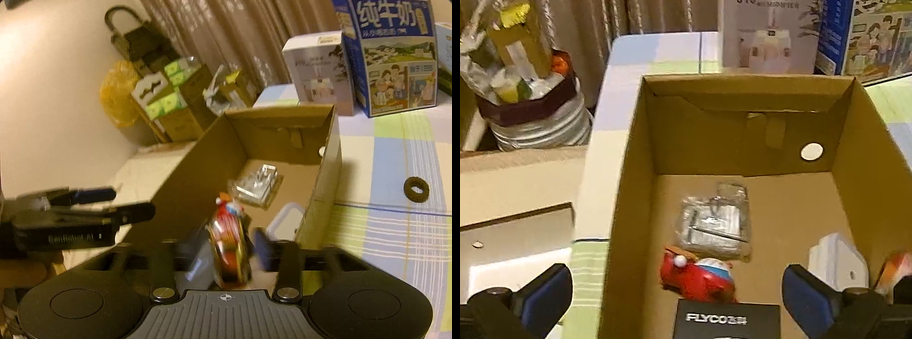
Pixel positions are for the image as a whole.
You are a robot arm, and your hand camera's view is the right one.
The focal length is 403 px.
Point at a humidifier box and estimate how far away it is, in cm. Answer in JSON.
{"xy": [767, 9], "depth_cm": 48.0}
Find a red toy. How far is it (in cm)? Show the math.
Pixel: (697, 279)
Edge pixels: (660, 268), (735, 288)
Size in the image = sqrt((735 - 660)^2 + (288 - 268)^2) = 78 px
Real size ≈ 6.4 cm
Depth = focal length * real size / size in the image = 403 * 6.4 / 78 = 33.1 cm
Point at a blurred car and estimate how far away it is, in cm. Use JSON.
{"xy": [896, 267], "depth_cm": 17.5}
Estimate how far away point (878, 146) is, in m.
0.318
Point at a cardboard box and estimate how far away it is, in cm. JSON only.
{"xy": [743, 84], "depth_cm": 36.8}
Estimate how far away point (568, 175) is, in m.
0.845
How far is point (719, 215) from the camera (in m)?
0.384
